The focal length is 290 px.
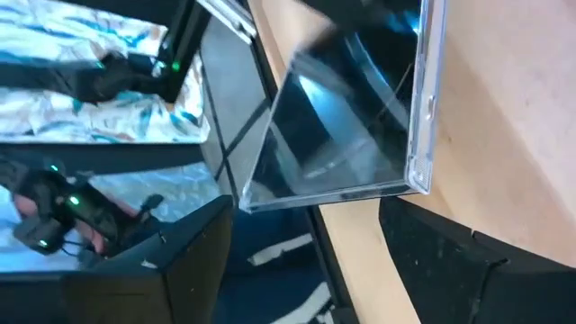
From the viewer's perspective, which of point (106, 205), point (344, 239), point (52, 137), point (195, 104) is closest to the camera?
point (344, 239)

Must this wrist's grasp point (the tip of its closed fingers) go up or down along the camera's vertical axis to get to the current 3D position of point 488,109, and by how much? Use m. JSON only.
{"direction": "up", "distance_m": 0.045}

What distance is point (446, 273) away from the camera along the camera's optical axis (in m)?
0.071

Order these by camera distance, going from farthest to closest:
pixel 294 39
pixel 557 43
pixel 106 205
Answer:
pixel 106 205 > pixel 294 39 > pixel 557 43

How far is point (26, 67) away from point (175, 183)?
1.993 meters

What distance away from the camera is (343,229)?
0.221m

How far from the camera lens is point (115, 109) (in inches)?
100.64

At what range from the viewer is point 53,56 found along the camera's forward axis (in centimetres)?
222.2

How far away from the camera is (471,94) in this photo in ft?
0.497

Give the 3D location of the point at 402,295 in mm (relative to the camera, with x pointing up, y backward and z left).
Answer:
(-83, -182, -72)

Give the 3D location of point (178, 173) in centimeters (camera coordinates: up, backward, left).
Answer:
(-9.0, -244.2, 89.8)

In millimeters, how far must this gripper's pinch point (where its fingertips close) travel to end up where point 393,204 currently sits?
28

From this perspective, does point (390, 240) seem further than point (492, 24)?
No

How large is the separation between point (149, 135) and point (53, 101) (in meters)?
0.703

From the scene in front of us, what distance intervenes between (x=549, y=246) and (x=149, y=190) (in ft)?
7.757

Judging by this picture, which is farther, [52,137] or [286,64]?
[52,137]

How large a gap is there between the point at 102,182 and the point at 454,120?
92.03 inches

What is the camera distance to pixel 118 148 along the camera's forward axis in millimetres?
2318

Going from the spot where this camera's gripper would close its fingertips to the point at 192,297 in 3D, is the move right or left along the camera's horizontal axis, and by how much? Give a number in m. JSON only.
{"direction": "left", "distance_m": 0.033}

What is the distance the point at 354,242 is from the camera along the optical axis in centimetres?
21.3

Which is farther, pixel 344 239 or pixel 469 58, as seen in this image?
pixel 344 239

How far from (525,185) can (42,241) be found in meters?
0.505

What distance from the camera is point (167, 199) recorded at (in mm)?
2224

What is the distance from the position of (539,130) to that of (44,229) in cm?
51.3

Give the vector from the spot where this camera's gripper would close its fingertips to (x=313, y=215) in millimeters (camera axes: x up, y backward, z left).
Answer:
(-26, -139, -12)

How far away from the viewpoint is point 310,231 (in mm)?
250

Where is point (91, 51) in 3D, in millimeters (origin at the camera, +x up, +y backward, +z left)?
(941, -2477, 1662)
